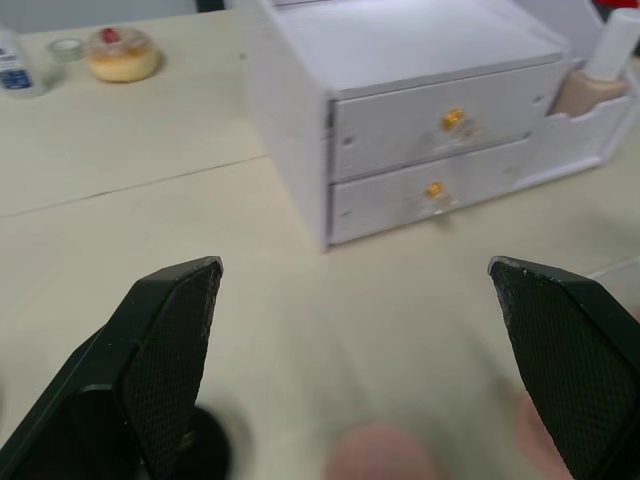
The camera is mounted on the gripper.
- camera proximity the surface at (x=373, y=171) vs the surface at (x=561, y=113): the surface at (x=373, y=171)
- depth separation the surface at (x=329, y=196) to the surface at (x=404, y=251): 4.1 centimeters
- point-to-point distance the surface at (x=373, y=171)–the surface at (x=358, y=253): 6.6 centimeters
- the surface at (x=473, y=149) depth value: 26.4 centimeters
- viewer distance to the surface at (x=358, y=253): 28.4 centimeters
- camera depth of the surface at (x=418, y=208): 28.4 centimeters
